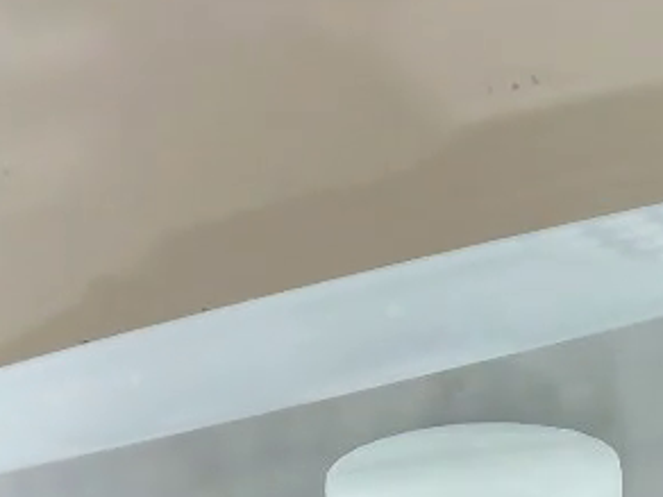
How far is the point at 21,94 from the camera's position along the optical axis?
15.5 cm

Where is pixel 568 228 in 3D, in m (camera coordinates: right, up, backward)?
(0.044, 0.004, -0.150)

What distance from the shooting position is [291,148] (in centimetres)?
15.5

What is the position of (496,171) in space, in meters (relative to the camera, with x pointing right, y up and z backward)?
(0.031, 0.015, -0.153)

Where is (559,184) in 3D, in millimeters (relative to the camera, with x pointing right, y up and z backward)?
(43, 13, -153)

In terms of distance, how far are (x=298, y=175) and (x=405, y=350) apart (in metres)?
0.075

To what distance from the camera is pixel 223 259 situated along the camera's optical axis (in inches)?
6.32

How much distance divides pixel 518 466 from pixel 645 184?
0.061 meters

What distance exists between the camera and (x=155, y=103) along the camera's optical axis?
0.154 meters

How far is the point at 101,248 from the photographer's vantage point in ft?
0.530

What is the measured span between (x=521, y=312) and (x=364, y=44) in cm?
8.1

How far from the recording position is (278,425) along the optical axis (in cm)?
16.6

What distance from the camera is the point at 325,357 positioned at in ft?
0.287

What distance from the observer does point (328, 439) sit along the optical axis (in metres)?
0.166

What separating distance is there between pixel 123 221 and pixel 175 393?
0.077 meters

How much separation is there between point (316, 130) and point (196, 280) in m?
0.038

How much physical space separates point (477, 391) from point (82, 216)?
0.087 m

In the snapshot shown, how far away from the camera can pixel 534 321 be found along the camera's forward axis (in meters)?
0.083
